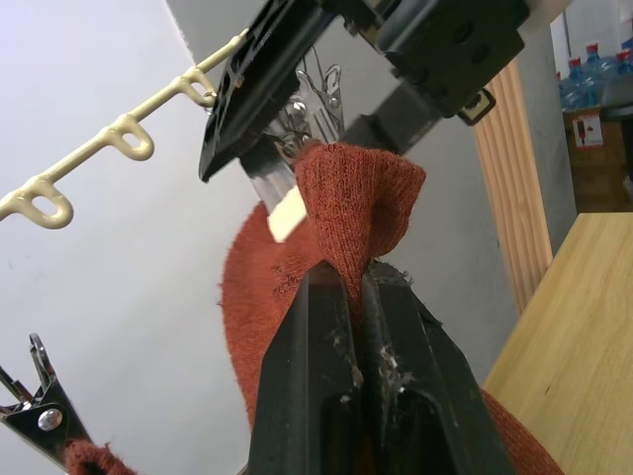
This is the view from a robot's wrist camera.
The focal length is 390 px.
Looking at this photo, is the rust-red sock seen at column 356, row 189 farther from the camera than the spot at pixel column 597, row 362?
no
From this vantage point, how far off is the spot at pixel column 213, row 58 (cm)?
16.6
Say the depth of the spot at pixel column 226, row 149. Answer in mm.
136
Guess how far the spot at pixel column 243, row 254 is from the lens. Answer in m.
0.140
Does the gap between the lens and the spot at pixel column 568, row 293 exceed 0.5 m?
no
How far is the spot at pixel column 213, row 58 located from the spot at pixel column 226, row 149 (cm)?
5.6
